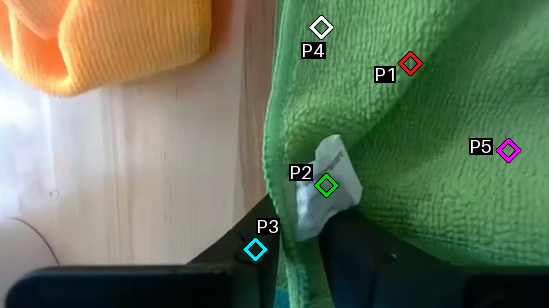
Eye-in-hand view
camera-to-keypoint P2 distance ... 0.082 metres
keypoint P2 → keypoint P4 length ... 0.050 metres
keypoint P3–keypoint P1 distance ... 0.065 metres
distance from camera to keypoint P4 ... 0.092 metres
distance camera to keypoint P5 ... 0.077 metres
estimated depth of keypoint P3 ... 0.063 metres
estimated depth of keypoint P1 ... 0.080 metres
